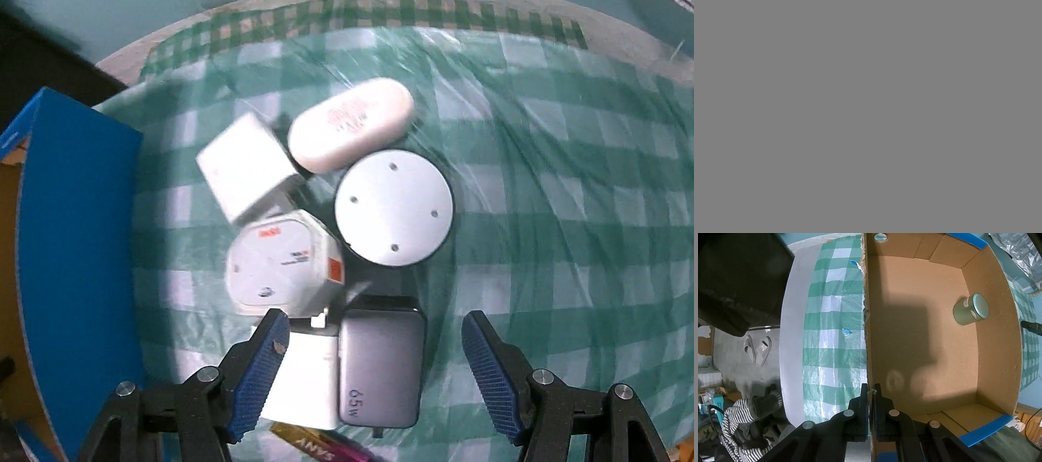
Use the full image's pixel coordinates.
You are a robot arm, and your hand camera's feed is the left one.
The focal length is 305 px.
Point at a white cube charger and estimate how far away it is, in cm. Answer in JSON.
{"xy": [247, 166], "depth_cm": 15.3}
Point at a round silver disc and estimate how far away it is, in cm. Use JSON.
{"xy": [394, 208], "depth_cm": 14.5}
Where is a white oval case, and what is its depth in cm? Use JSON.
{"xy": [353, 124], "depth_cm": 15.0}
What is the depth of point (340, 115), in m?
0.151
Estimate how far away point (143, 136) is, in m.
0.188
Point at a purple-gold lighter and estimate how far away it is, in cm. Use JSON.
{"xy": [333, 453], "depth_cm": 16.0}
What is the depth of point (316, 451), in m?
0.160
